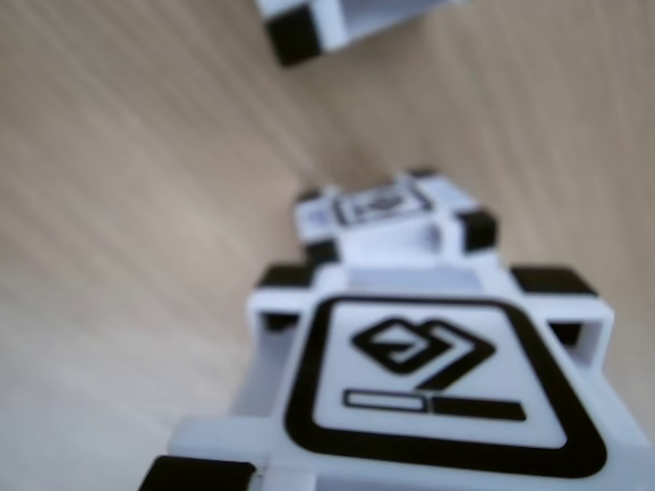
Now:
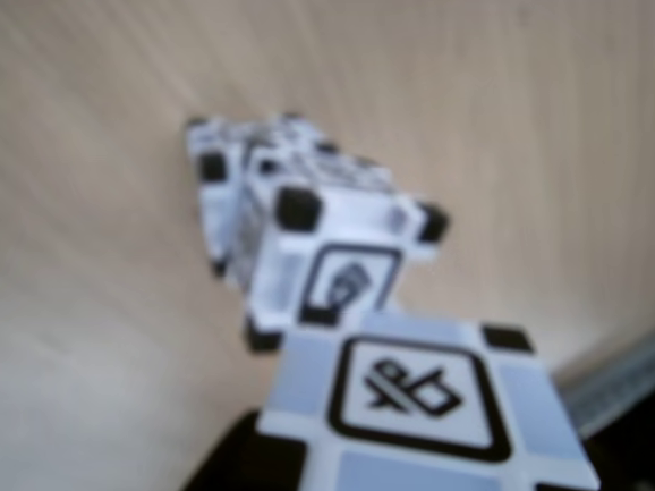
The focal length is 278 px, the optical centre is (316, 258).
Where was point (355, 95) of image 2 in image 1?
[222, 51]
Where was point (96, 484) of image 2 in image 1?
out of view
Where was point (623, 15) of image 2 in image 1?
out of view
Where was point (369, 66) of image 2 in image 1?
[232, 4]
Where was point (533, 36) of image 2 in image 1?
out of view
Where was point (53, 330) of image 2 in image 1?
out of view
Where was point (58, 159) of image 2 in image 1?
out of view
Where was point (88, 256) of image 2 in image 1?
out of view
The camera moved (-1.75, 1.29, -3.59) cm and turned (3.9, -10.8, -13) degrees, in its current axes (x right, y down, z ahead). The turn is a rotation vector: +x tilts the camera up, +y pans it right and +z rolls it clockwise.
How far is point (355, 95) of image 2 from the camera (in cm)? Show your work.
Match in image 1: (222, 51)
Lens distortion: small
Corrected for the turn = (222, 51) rotated by (-3.9, 10.8, 13) degrees = (323, 75)
Disparity in x = 323 - 355 = -32 px
Pixels from centre = 323 - 316 = 7 px
Depth = (focal length · move right - pixels from centre · move ahead) / disparity = (278 · (-1.75) - 7 · (-3.59)) / (-32) = (-486.5 - (-25.13)) / (-32) = -461.37 / (-32) = 14.4 cm
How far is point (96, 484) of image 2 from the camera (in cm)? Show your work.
Match in image 1: out of view, so can't triangulate
Depth ≈ 29.9 cm
